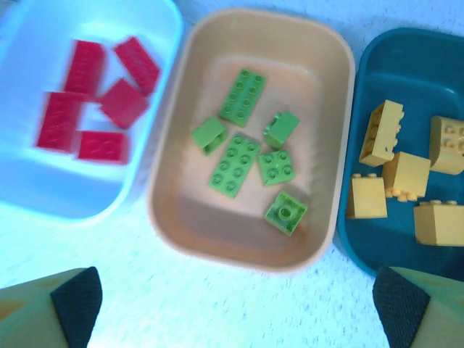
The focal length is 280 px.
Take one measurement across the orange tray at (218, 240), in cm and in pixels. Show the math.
Real size ≈ 16.5 cm
Opposite edges: (165, 121), (344, 157)
Size in pixels = sqrt((344 - 165)^2 + (157 - 121)^2) = 183 px
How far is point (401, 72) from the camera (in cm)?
32.5
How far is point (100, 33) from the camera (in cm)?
33.3
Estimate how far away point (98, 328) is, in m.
0.283
